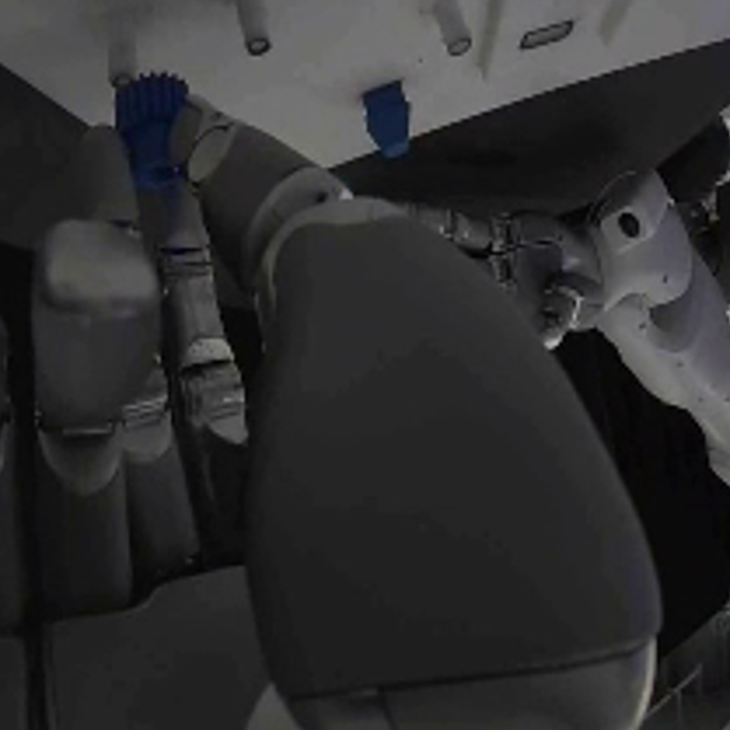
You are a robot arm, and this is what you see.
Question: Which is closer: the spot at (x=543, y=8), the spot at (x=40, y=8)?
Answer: The nearer one is the spot at (x=40, y=8).

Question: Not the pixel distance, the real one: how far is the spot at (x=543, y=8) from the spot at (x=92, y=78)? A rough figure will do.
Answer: About 17 centimeters, straight-line.

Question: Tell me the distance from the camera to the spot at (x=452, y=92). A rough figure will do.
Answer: It's about 22 centimeters away.

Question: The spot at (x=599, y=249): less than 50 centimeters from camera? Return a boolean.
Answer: True

